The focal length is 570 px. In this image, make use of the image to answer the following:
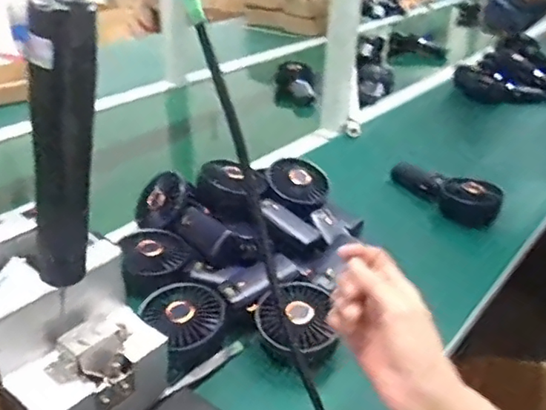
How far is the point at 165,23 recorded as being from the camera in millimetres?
1272

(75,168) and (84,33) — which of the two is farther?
(75,168)

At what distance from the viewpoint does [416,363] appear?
425 millimetres

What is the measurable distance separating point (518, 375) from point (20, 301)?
32.90 inches

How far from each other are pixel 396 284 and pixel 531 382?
651 mm

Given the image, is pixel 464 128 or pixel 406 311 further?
pixel 464 128

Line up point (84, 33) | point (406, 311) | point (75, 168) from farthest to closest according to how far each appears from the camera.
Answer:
point (406, 311) > point (75, 168) > point (84, 33)

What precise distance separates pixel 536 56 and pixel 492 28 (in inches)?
5.98

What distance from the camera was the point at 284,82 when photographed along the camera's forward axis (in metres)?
1.22

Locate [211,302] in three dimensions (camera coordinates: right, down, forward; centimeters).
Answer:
(-6.6, 10.3, 59.8)

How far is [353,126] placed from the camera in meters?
1.05

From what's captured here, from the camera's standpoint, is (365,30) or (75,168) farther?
(365,30)

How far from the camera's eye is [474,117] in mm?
1252

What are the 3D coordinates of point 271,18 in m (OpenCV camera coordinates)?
(-0.007, -0.623, 1.907)

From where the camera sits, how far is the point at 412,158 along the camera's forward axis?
1324 mm

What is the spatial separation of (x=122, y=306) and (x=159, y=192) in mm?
262

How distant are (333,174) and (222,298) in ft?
2.62

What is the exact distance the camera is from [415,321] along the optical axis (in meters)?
0.44

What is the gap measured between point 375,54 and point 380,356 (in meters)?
1.22

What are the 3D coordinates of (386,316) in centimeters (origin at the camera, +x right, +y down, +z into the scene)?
(8.7, 8.6, 43.9)

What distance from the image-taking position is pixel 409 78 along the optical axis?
1.58 meters

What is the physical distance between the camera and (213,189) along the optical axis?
0.72 meters

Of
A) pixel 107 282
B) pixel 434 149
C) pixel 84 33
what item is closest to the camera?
pixel 84 33
